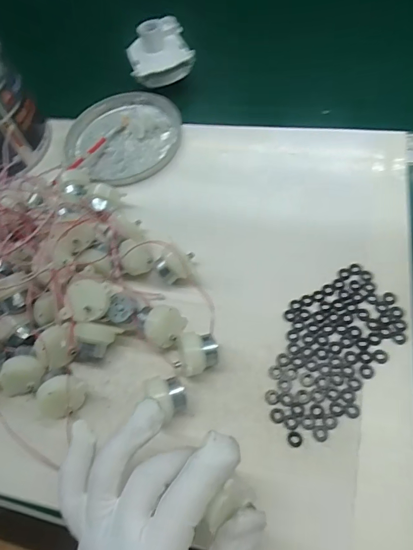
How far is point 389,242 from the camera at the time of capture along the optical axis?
1.101ft

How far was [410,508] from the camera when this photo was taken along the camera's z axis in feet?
0.790

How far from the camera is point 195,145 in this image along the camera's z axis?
41.9cm

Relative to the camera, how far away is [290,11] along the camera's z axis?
89.9 centimetres

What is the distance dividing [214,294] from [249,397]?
0.294 ft

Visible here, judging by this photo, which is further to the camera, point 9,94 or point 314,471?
point 9,94

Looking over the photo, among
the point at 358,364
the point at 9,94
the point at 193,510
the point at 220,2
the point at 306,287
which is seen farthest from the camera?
the point at 220,2

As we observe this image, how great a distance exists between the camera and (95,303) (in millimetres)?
294

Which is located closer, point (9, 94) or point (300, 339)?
point (300, 339)

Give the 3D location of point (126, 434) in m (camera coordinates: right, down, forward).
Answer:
(-0.047, 0.094, 0.228)

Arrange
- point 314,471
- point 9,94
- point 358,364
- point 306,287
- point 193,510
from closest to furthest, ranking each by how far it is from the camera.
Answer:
point 193,510 < point 314,471 < point 358,364 < point 306,287 < point 9,94

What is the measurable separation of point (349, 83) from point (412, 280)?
81.4 cm

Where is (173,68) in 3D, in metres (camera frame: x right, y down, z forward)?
(-0.039, -0.243, 0.457)

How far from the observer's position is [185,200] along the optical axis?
38.5 cm

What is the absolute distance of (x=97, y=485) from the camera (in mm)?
223

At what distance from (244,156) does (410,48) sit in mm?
733

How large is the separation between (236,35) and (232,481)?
0.969 metres

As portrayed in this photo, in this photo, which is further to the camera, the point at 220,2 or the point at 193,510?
the point at 220,2

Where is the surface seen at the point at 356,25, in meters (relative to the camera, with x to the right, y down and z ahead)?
(0.344, -0.574, 0.891)

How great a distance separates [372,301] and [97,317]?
0.216m

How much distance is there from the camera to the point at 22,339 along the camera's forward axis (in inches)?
12.35

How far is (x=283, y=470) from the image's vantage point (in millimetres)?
259

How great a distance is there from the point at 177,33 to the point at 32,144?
0.224 metres
